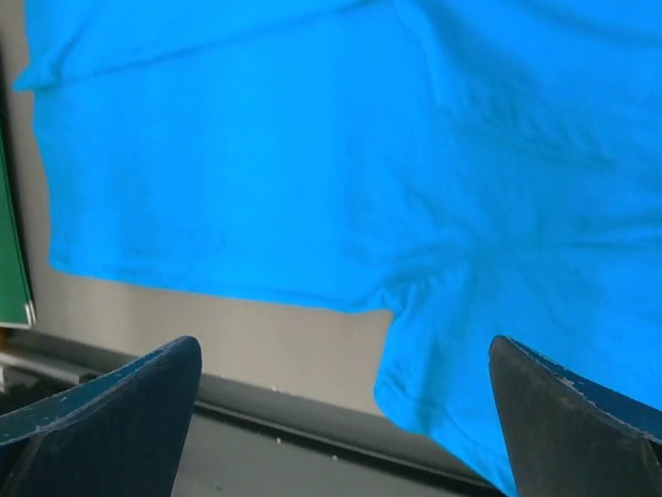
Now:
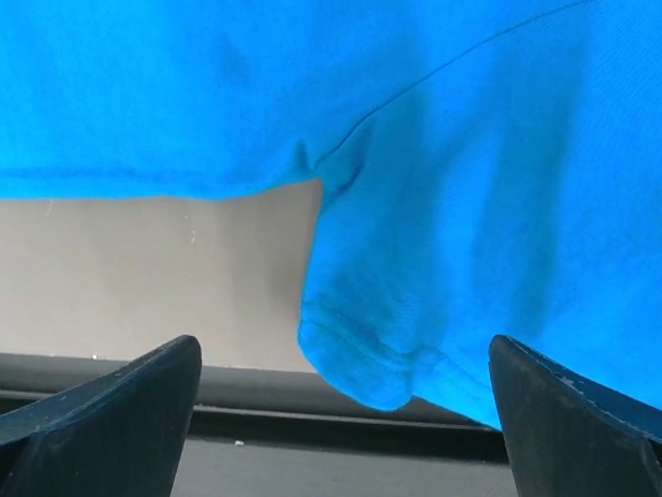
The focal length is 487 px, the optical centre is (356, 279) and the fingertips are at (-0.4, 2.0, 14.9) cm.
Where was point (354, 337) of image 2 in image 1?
[396, 388]
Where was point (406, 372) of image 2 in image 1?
[419, 411]
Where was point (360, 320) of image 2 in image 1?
[401, 380]
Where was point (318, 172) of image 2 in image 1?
[389, 306]
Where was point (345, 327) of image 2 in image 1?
[394, 383]
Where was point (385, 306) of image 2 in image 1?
[410, 372]
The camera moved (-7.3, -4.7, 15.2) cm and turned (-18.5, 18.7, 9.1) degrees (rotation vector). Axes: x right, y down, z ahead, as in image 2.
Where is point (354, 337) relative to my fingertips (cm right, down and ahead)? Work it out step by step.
Match in image 1: (396, 388)
Lens distortion: small
Without the rotation = (396, 388) rotated by (18.5, -18.7, -9.1) degrees = (239, 234)
Shift in x = 239 - 354 = -115 px
Pixels from centre = 239 - 356 = -117 px
Depth = (focal length · move right - pixels from centre · move ahead) / shift = (487 · (-7.3) - (-117) · 15.2) / (-115) = (-3555.1 - (-1778.4)) / (-115) = -1776.7 / (-115) = 15.4 cm
Right of the camera = (x - centre x) · depth / focal length = (354 - 356) · 15.4 / 487 = -0.1 cm
Down from the camera = (y - centre y) · depth / focal length = (337 - 279) · 15.4 / 487 = 1.8 cm
Offset = (right, down, depth) - fingertips = (-0.1, 1.8, 15.4) - (-0.4, 2.0, 14.9) = (0.3, -0.2, 0.5) cm
Would the fingertips close on that exact spot? maybe
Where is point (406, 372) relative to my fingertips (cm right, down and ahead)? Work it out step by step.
Match in image 1: (419, 411)
Lens distortion: small
Without the rotation = (419, 411) rotated by (18.5, -18.7, -9.1) degrees = (266, 252)
Shift in x = 266 - 406 = -140 px
Pixels from centre = 266 - 356 = -90 px
Depth = (focal length · move right - pixels from centre · move ahead) / shift = (487 · (-7.3) - (-90) · 15.2) / (-140) = (-3555.1 - (-1368)) / (-140) = -2187.1 / (-140) = 15.6 cm
Right of the camera = (x - centre x) · depth / focal length = (406 - 356) · 15.6 / 487 = 1.6 cm
Down from the camera = (y - centre y) · depth / focal length = (372 - 279) · 15.6 / 487 = 3.0 cm
Offset = (right, down, depth) - fingertips = (1.6, 3.0, 15.6) - (-0.4, 2.0, 14.9) = (2.0, 1.0, 0.7) cm
Would the fingertips close on that exact spot? maybe
